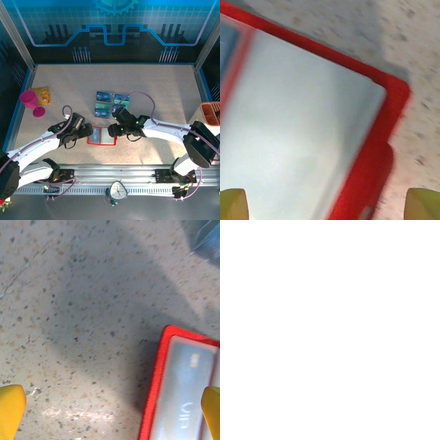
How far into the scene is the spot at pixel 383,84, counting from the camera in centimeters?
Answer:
About 14.9 centimetres
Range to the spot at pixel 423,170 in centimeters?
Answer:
About 14.7 centimetres
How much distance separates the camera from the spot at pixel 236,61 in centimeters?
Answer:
About 16.1 centimetres
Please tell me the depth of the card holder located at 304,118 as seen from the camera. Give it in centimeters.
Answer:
About 16.2 centimetres
